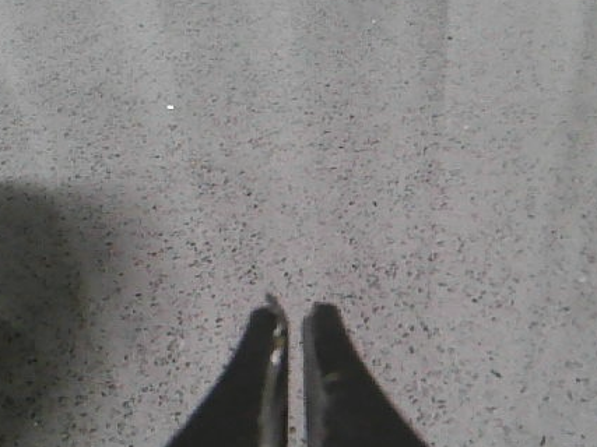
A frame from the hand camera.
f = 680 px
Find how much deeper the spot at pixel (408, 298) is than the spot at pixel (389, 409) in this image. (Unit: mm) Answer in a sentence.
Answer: Measured from the camera, the spot at pixel (408, 298) sits behind the spot at pixel (389, 409) by 201mm.
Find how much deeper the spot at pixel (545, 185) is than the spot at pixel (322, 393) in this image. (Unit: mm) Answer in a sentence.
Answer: Measured from the camera, the spot at pixel (545, 185) sits behind the spot at pixel (322, 393) by 244mm.
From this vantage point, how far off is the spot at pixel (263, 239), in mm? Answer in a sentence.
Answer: The range from the camera to the spot at pixel (263, 239) is 317mm.
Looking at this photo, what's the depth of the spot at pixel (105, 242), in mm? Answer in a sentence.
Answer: The depth of the spot at pixel (105, 242) is 323mm.
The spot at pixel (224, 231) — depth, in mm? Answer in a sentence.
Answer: The camera is separated from the spot at pixel (224, 231) by 323mm.
